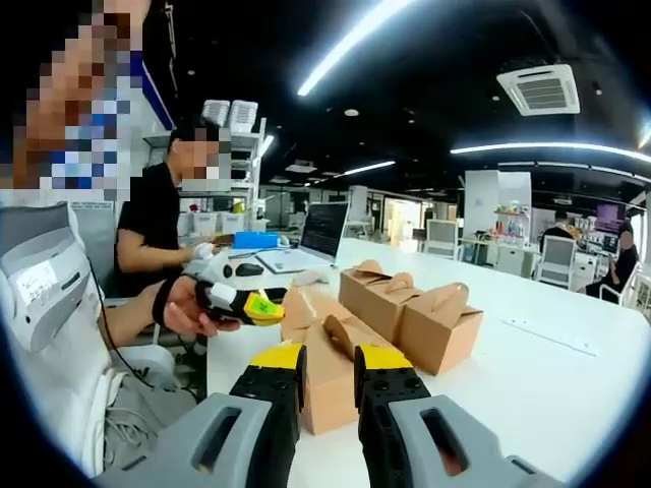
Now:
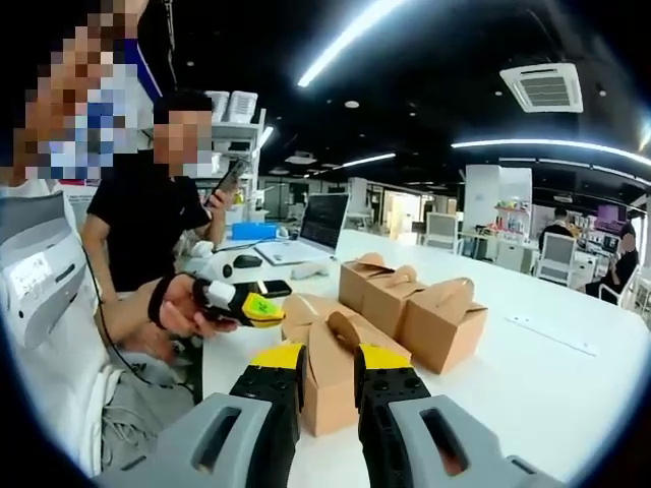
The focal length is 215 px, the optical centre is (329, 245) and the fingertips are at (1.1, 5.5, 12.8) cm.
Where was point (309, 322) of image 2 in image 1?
[306, 326]
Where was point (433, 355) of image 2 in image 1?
[429, 357]
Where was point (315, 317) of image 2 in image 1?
[313, 319]
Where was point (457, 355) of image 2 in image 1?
[452, 357]
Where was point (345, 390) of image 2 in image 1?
[344, 390]
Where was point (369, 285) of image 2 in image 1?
[368, 291]
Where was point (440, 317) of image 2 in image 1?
[435, 321]
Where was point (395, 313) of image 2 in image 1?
[392, 318]
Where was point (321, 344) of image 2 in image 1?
[316, 348]
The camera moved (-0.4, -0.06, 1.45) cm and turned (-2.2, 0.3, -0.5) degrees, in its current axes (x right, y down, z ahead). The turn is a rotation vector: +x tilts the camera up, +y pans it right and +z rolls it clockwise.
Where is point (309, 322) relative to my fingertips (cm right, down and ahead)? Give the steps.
Same point in image 1: (306, 326)
Lens distortion: small
With the camera's turn undone = (306, 326) rotated by (2.2, -0.3, 0.5) degrees = (305, 317)
Shift in y = 317 - 322 = -5 px, too small to triangulate
Depth: about 22.6 cm
Right of the camera: about -2.2 cm
Down from the camera: about 8.6 cm
Offset = (right, down, depth) - fingertips = (-2.2, 8.6, 22.6) - (1.1, 5.5, 12.8) = (-3.3, 3.1, 9.8) cm
Would the fingertips close on that exact spot? no
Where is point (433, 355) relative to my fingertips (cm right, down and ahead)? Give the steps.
Same point in image 1: (429, 357)
Lens distortion: too large to triangulate
Depth: about 24.2 cm
Right of the camera: about 14.3 cm
Down from the camera: about 15.2 cm
Offset = (right, down, depth) - fingertips = (14.3, 15.2, 24.2) - (1.1, 5.5, 12.8) = (13.2, 9.7, 11.4) cm
Would the fingertips close on that exact spot? no
